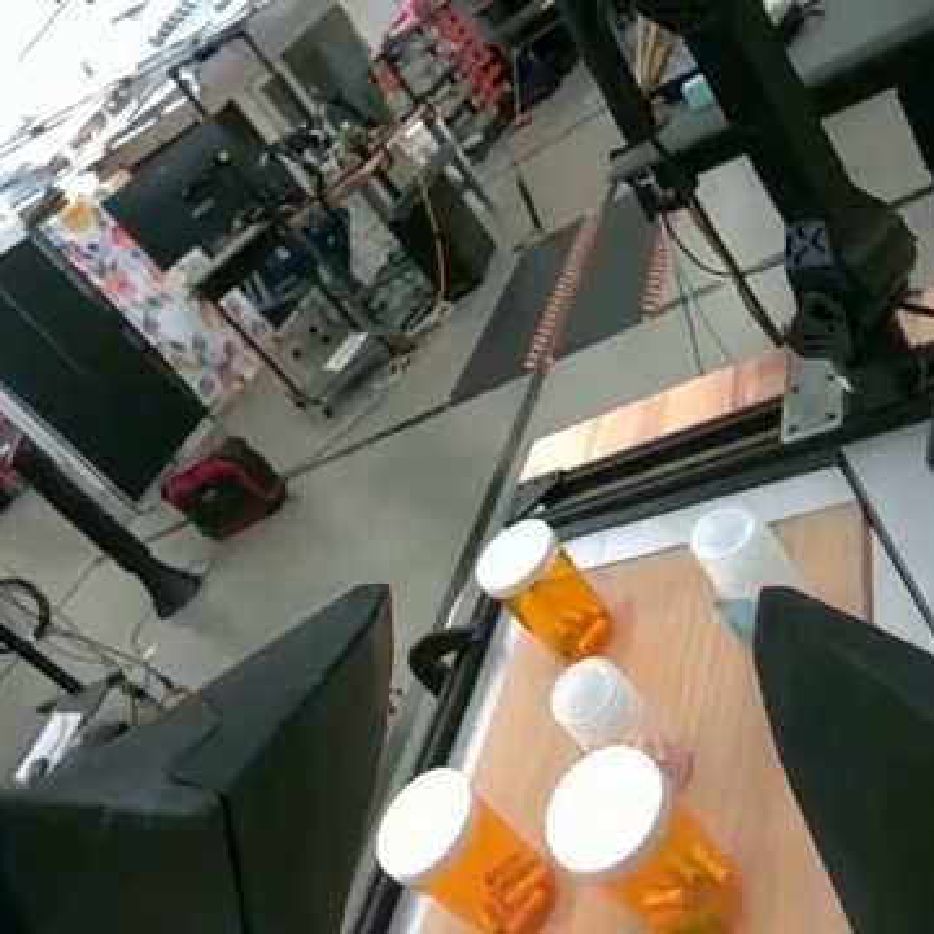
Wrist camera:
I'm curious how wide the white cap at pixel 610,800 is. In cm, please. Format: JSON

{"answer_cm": 4.5}

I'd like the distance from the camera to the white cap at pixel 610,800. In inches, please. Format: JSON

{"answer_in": 10.9}

